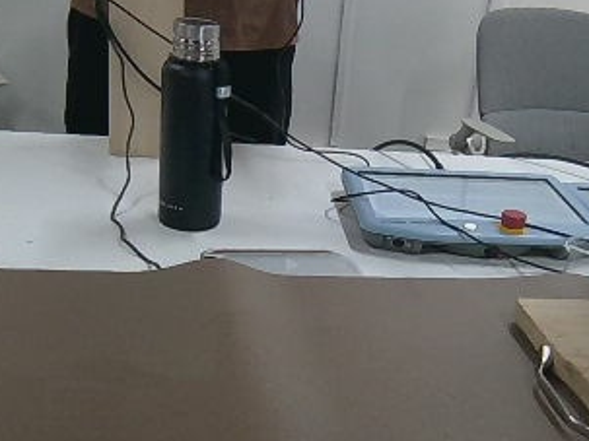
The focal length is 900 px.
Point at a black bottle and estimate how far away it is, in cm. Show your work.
Pixel: (193, 72)
Endpoints: (194, 18), (194, 230)
Size in pixels = 230 - 18 = 212 px
Real size ≈ 22.9 cm
Depth = focal length * real size / size in pixels = 900 * 22.9 / 212 = 97.2 cm
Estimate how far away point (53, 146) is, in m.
1.233
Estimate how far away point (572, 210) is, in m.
1.127
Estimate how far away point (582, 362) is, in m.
0.574
